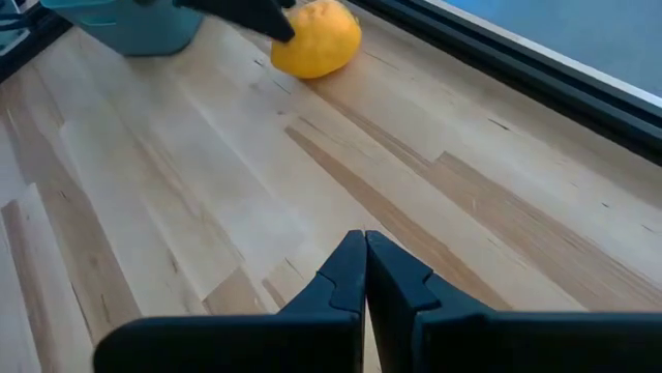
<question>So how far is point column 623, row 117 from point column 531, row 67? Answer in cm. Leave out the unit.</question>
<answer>6.5</answer>
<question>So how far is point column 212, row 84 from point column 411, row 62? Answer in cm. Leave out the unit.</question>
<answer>19.7</answer>
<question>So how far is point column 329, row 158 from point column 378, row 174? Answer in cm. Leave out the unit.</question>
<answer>4.3</answer>
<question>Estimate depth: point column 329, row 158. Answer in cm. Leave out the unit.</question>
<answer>26.7</answer>
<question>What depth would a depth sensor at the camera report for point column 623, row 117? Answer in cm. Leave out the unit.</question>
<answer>20.3</answer>
